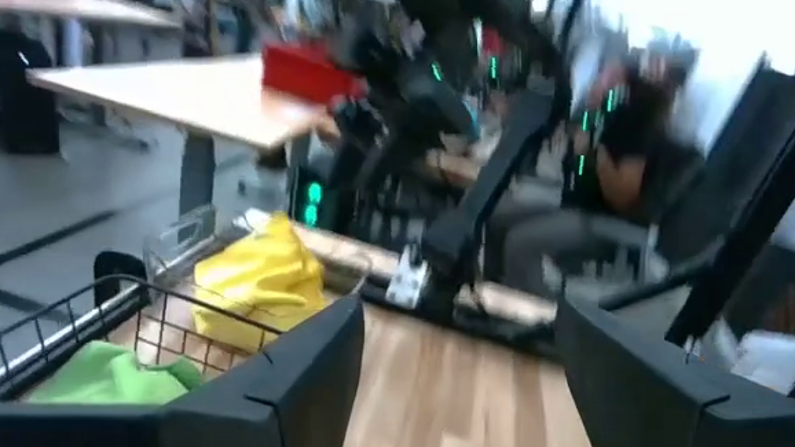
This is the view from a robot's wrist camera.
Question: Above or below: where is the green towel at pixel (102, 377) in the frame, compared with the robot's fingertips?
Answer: In the frame, the green towel at pixel (102, 377) is below the robot's fingertips.

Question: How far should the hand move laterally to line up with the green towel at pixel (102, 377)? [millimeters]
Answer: 276 mm left.

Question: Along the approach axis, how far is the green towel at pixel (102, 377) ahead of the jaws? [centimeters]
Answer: That'd be 20.5 cm.

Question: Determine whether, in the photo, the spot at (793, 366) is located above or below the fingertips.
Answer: In the photo, the spot at (793, 366) is below the fingertips.

